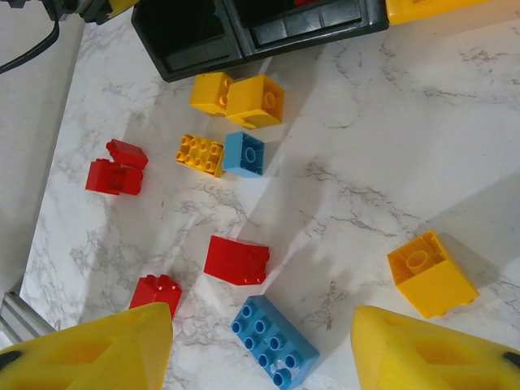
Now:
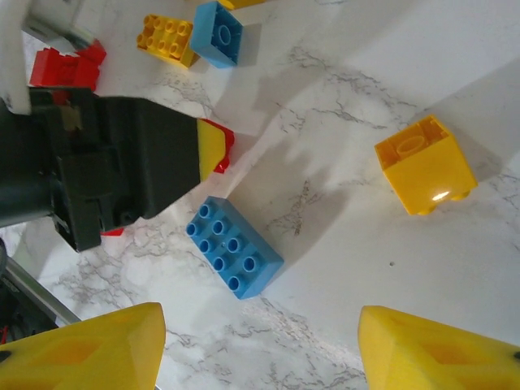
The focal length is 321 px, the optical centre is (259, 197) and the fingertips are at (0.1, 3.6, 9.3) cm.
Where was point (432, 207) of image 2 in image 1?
[443, 313]
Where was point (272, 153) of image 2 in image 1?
[300, 254]
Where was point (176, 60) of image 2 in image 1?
[211, 174]
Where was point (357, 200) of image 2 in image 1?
[379, 299]
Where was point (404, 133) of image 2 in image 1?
[410, 245]
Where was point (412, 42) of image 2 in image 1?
[408, 163]
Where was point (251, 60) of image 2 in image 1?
[274, 172]
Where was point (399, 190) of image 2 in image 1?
[412, 301]
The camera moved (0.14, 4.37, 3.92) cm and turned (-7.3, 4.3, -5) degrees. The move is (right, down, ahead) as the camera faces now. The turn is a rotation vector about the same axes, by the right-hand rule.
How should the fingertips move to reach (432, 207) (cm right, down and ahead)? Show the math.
Match in image 1: (443, 313)
Lens distortion: small
Corrected for the turn = (443, 313) rotated by (7.3, -4.3, 5) degrees = (398, 278)
Shift in y = 278 - 207 = 71 px
Pixels from centre = 278 - 197 = 81 px
Depth = (focal length * move down - pixels from centre * move ahead) / shift = (321 * 4.37 - 81 * 3.92) / 71 = (1402.77 - 317.52) / 71 = 1085.25 / 71 = 15.3 cm
Right of the camera = (x - centre x) * depth / focal length = (432 - 259) * 15.3 / 321 = 8.2 cm
Down from the camera = (y - centre y) * depth / focal length = (207 - 197) * 15.3 / 321 = 0.5 cm
From the fingertips = (right, down, depth) - fingertips = (8.2, 0.5, 15.3) - (0.1, 3.6, 9.3) = (8.1, -3.1, 6.0) cm
Would closing now pinch that exact spot? no
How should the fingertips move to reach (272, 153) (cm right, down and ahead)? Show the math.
Match in image 1: (300, 254)
Lens distortion: small
Corrected for the turn = (300, 254) rotated by (7.3, -4.3, 5) degrees = (272, 215)
Shift in y = 215 - 153 = 62 px
Pixels from centre = 215 - 197 = 18 px
Depth = (focal length * move down - pixels from centre * move ahead) / shift = (321 * 4.37 - 18 * 3.92) / 62 = (1402.77 - 70.56) / 62 = 1332.21 / 62 = 21.5 cm
Right of the camera = (x - centre x) * depth / focal length = (272 - 259) * 21.5 / 321 = 0.9 cm
Down from the camera = (y - centre y) * depth / focal length = (153 - 197) * 21.5 / 321 = -2.9 cm
From the fingertips = (right, down, depth) - fingertips = (0.9, -2.9, 21.5) - (0.1, 3.6, 9.3) = (0.8, -6.5, 12.2) cm
Would closing now pinch that exact spot? no
